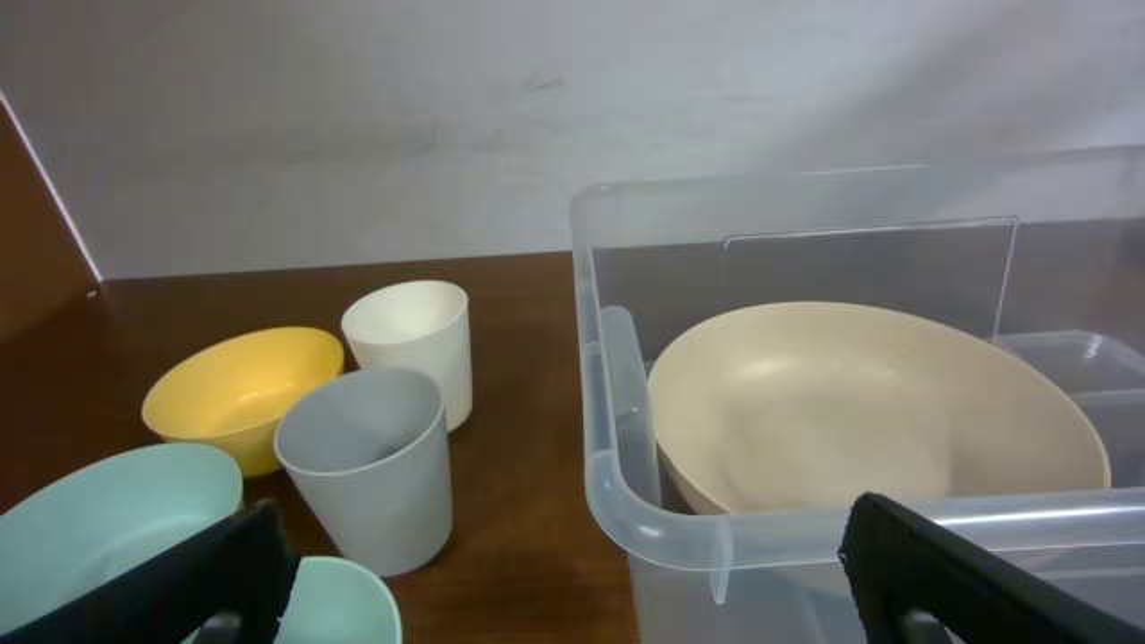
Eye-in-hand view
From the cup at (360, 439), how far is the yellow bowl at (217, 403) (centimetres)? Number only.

16.8

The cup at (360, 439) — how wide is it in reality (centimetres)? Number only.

6.6

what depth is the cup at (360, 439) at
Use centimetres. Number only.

29.9

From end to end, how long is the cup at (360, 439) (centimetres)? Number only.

10.0

